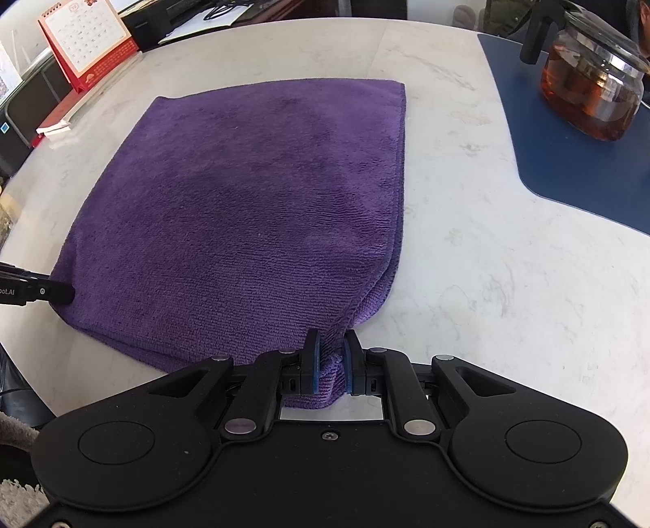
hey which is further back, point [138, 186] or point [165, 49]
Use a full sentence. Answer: Between point [165, 49] and point [138, 186], the one that lies farther from the camera is point [165, 49].
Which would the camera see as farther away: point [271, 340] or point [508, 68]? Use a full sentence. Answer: Measured from the camera, the farther of point [271, 340] and point [508, 68] is point [508, 68].
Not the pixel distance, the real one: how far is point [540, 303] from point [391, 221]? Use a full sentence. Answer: Point [391, 221] lies at a distance from point [540, 303] of about 117 millimeters.
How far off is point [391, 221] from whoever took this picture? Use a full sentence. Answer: The distance between the lens and point [391, 221] is 199 millimeters.
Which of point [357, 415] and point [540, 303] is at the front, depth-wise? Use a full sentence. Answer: Comparing point [357, 415] with point [540, 303], the nearer to the camera is point [357, 415].
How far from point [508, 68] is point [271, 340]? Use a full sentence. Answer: The segment joining point [271, 340] and point [508, 68] has a length of 445 millimeters.
